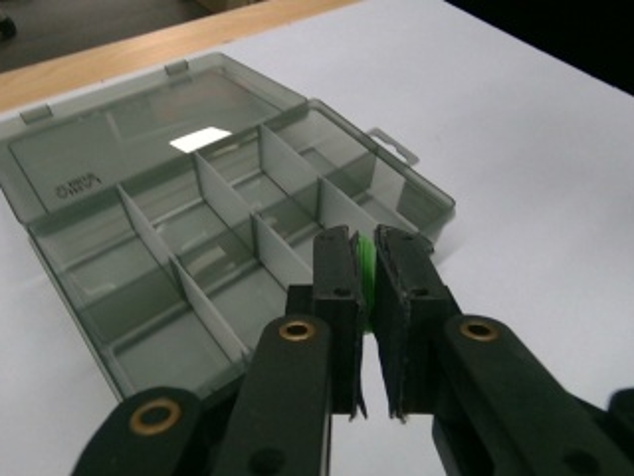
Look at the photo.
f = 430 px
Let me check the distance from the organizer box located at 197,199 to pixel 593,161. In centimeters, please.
31.3cm
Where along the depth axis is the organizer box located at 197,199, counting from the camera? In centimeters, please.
28.8cm
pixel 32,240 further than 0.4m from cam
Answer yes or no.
No
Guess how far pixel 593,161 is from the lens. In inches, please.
13.7in
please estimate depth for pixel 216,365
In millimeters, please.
221mm
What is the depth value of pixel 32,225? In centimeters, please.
22.4cm
